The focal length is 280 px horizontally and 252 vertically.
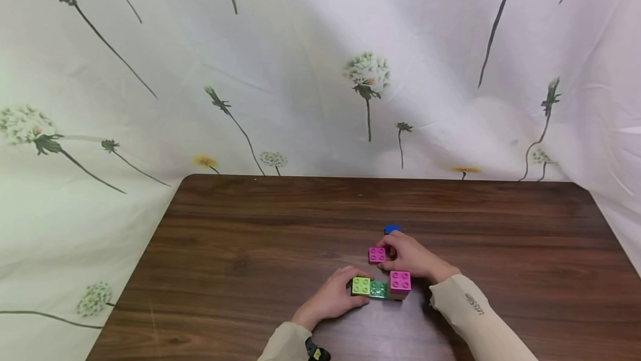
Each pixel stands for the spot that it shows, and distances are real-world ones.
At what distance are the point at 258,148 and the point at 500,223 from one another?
22.07 inches

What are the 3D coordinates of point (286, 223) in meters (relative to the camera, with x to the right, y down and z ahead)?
(-0.077, 0.108, 0.653)

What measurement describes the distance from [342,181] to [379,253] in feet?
0.730

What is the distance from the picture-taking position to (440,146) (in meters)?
0.532

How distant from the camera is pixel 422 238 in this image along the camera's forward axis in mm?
600

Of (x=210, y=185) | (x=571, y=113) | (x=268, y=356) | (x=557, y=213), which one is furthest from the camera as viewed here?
(x=210, y=185)

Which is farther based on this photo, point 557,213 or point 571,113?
point 557,213

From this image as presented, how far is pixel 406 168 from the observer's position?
677mm

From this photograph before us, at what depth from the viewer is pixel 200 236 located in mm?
644

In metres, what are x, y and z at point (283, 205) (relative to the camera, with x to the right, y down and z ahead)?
(-0.090, 0.068, 0.689)

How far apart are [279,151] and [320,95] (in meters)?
0.203

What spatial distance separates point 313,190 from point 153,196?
36.8 cm

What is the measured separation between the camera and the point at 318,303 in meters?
0.464

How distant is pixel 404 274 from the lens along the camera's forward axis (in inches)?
18.20

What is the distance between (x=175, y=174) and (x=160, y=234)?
0.531ft

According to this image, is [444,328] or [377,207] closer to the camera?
[444,328]

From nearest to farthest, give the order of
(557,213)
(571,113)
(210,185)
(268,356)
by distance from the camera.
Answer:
(268,356) → (571,113) → (557,213) → (210,185)

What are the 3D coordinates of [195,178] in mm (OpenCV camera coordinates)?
(-336, -6, 769)

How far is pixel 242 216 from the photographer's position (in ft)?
2.218

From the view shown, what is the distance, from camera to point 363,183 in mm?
698

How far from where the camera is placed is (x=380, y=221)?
0.636 metres

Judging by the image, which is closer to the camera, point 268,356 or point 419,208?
point 268,356

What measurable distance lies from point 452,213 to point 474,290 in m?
0.242
